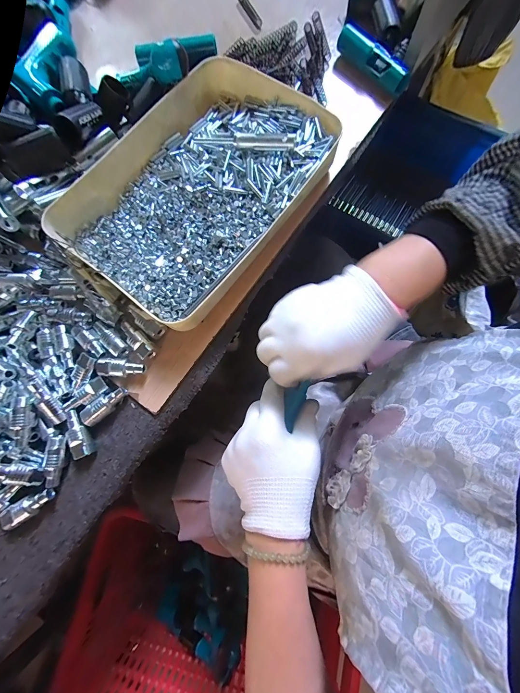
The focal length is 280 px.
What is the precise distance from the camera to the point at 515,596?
0.426 ft

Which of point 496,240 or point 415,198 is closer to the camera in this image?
point 496,240

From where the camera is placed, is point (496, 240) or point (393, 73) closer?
point (496, 240)

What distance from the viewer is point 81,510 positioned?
294 mm

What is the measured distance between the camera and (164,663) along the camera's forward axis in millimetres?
637

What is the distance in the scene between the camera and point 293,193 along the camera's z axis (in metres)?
0.33

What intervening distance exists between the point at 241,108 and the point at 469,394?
462mm

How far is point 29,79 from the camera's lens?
1.198 ft

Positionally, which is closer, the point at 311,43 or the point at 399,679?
the point at 399,679

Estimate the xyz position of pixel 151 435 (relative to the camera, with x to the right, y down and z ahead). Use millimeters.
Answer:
(-124, 101, 315)

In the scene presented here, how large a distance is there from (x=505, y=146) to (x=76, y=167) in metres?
0.46

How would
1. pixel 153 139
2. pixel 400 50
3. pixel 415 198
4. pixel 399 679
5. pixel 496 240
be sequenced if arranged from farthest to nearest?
pixel 415 198
pixel 400 50
pixel 153 139
pixel 496 240
pixel 399 679

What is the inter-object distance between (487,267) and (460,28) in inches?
36.87

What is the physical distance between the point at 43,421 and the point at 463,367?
415 millimetres

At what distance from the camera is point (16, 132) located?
331 millimetres

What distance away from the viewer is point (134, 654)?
2.131 ft

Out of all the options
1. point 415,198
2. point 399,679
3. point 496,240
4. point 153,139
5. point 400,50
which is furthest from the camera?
point 415,198

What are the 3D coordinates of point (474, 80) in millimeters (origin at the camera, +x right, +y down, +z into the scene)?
(639, -788, 814)

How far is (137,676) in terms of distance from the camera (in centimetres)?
59.9

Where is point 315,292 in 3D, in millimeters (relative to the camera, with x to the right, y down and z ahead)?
(49, -47, 243)

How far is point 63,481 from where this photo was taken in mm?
304

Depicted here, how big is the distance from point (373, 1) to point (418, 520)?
667 mm

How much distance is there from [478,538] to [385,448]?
71 millimetres
